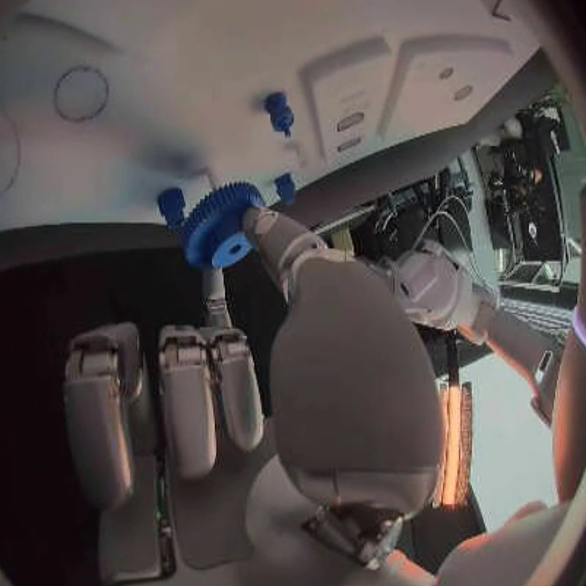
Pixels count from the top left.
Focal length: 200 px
| distance the blue peg near (x=276, y=107) to the spot at pixel (x=222, y=97) | 3.2 centimeters |
| the spot at pixel (x=297, y=176) distance from viewpoint | 22.3 centimeters |
| point-to-point distance the spot at pixel (x=208, y=101)–the spot at pixel (x=244, y=157) | 6.6 centimeters |
| farther-by the spot at pixel (x=363, y=117) vs the blue peg near (x=276, y=107) | 3.9 centimeters |
